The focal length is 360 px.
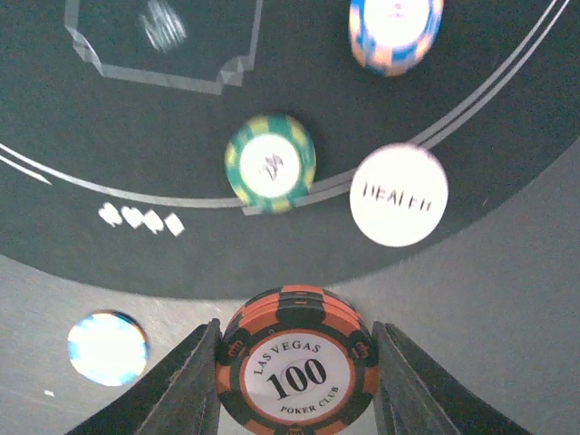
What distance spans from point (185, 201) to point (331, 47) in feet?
0.34

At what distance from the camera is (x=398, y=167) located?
0.566 feet

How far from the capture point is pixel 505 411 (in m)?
0.20

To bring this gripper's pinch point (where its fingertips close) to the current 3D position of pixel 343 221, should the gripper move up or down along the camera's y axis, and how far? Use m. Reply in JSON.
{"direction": "up", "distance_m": 0.032}

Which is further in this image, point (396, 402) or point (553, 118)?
point (553, 118)

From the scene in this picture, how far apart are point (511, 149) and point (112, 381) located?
24.0 cm

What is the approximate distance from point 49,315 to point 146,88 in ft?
0.43

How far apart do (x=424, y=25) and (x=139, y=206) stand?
0.513 feet

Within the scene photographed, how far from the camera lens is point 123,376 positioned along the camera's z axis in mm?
190

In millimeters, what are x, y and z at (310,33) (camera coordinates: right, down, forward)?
(11, -87, 166)

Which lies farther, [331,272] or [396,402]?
[331,272]

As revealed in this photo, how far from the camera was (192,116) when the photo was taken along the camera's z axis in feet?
0.56

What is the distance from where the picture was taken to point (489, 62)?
0.552 feet

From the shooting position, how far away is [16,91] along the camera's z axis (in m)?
0.17

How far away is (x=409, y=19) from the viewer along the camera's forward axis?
0.496ft

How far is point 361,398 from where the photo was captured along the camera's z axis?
61 millimetres

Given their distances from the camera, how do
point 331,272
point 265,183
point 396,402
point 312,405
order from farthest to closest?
1. point 331,272
2. point 265,183
3. point 312,405
4. point 396,402

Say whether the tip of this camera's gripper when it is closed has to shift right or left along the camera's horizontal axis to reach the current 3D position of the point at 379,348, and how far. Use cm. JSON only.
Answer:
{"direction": "right", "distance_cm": 1.8}

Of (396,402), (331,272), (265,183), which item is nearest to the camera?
(396,402)

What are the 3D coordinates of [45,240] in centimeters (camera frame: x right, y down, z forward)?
(-12.3, 1.1, 18.0)

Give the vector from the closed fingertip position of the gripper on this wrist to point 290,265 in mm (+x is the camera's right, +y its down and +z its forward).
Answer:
(-1, -10, 86)

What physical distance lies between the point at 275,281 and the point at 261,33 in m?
0.12

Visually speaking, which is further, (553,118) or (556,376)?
(556,376)

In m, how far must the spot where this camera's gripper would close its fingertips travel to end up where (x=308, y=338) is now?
0.02

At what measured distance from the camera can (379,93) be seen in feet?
0.56

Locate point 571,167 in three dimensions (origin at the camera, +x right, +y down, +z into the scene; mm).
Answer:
(144, -26, 177)

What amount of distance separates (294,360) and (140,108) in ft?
0.47
